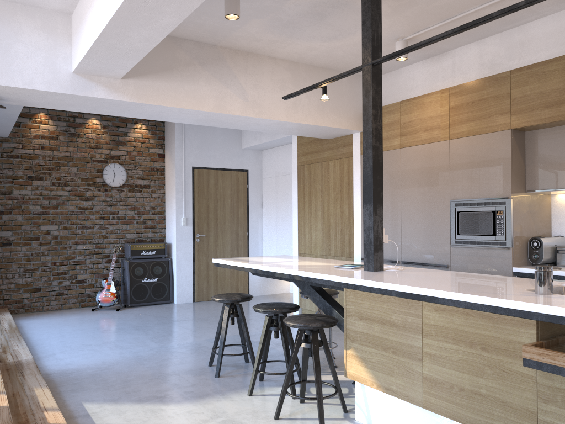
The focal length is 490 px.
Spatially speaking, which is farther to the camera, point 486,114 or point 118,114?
point 118,114

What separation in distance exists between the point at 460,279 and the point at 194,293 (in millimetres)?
5444

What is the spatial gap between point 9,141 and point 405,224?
541 centimetres

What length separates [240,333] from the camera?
4277 mm

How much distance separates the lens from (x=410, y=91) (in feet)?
16.7

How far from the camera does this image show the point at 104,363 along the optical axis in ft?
14.3

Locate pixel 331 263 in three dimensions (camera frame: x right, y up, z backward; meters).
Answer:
(0.41, -0.36, -4.05)

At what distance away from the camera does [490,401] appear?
219cm

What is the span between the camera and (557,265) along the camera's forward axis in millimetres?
4028

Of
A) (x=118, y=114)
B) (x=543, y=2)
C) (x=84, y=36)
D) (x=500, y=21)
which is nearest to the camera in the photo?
(x=84, y=36)

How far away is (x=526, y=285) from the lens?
8.41ft

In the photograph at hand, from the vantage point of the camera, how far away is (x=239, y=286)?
26.6ft

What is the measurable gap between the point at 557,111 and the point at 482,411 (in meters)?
2.49

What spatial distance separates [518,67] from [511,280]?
7.10ft

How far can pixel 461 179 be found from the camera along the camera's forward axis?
438cm

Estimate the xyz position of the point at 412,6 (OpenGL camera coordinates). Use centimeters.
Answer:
(99, 161, -370)

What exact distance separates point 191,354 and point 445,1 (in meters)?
3.69

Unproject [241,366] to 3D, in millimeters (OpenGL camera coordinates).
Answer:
(-357, -1274, -4248)

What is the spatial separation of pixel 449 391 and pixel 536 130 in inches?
102

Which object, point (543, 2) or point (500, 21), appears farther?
point (500, 21)

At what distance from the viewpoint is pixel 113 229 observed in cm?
746

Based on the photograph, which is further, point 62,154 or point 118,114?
point 62,154

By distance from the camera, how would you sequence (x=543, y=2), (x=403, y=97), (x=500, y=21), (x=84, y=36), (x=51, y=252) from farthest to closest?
(x=51, y=252) → (x=403, y=97) → (x=500, y=21) → (x=543, y=2) → (x=84, y=36)
